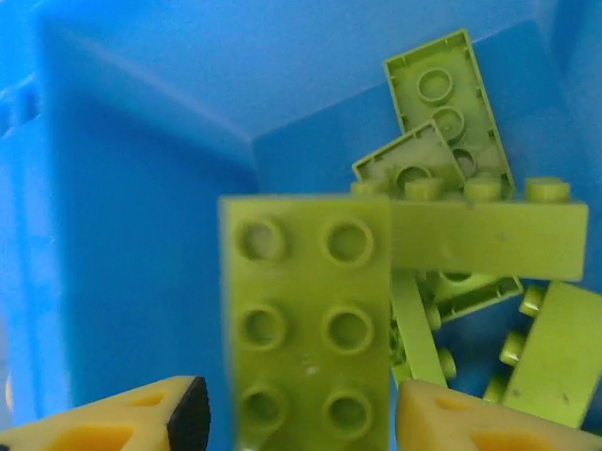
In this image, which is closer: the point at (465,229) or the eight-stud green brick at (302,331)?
The eight-stud green brick at (302,331).
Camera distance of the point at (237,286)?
8.9cm.
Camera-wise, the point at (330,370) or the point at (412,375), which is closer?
The point at (330,370).
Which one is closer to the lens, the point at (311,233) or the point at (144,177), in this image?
The point at (311,233).
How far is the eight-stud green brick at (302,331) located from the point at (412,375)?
6.8cm.
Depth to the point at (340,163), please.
19.4cm.
